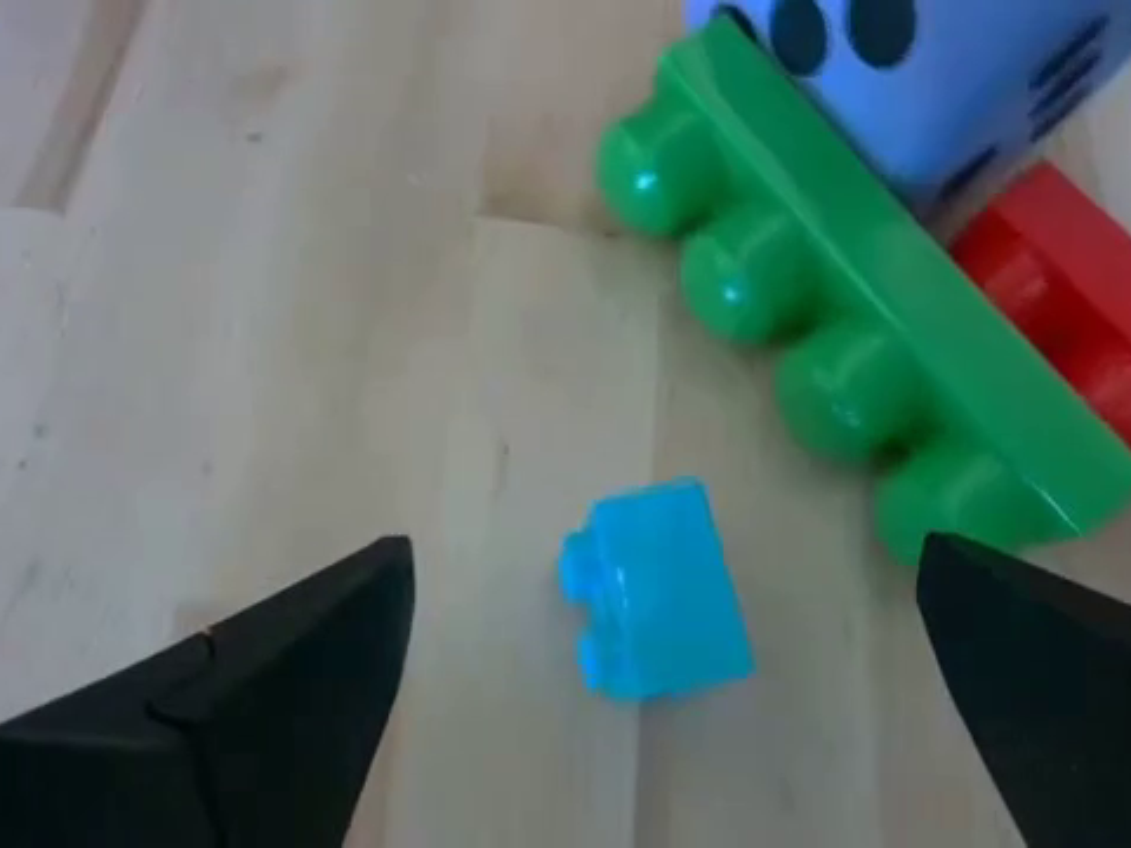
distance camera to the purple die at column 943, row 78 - 13.6 cm
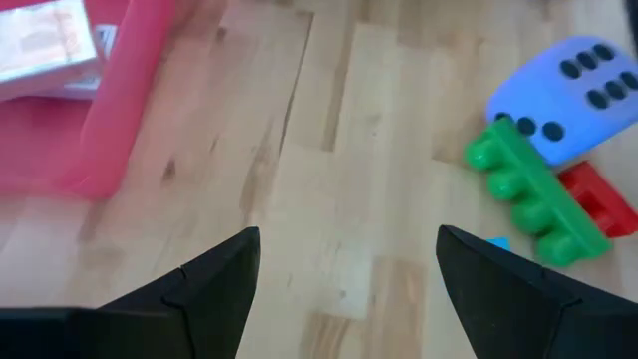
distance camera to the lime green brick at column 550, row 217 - 25.2 cm
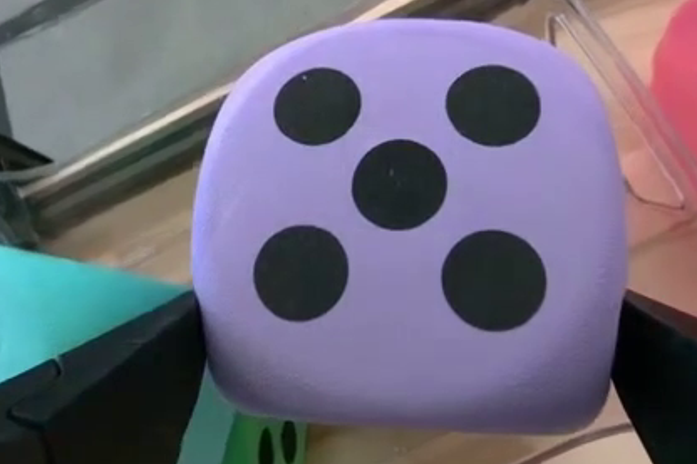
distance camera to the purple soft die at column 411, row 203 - 9.4 cm
